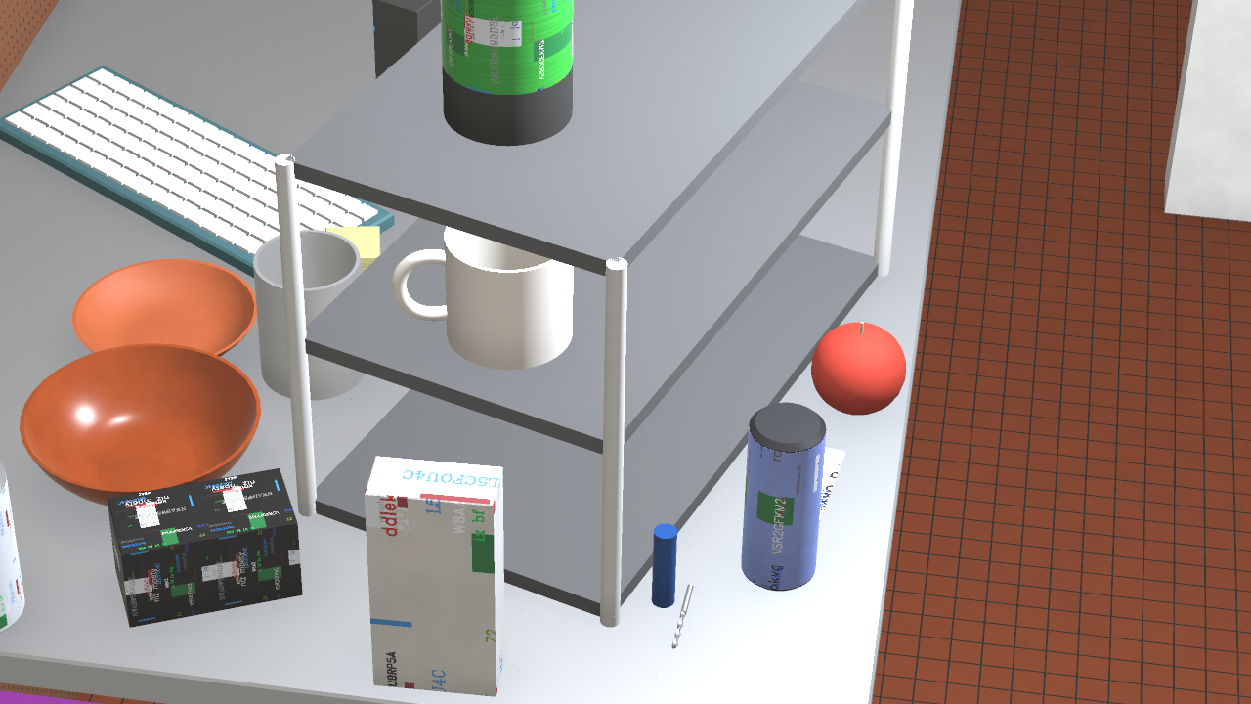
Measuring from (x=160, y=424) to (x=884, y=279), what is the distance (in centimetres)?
59.8

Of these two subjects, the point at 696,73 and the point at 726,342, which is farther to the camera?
the point at 726,342

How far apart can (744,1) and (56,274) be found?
2.053 ft

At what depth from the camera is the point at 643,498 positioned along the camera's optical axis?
205.1 centimetres

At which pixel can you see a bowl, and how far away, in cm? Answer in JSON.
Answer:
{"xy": [166, 307], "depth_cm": 224.2}

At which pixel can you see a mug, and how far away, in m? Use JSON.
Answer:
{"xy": [496, 301], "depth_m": 1.897}

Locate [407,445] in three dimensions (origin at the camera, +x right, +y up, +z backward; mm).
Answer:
(-162, -69, -2095)

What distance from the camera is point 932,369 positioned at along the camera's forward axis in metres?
3.41

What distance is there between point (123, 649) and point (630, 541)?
0.36 meters

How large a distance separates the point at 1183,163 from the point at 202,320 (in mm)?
1768

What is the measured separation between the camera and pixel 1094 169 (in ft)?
12.36

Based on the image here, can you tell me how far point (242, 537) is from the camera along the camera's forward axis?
6.336 feet

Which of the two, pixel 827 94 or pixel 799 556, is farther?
pixel 827 94

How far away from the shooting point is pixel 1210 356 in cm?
344.0

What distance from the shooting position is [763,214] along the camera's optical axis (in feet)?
6.85

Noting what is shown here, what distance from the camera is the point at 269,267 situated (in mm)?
2154

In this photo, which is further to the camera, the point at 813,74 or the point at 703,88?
the point at 813,74

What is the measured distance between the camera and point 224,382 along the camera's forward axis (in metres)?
2.11

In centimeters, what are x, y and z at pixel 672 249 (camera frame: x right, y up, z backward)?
(3.4, 7.4, -204.9)
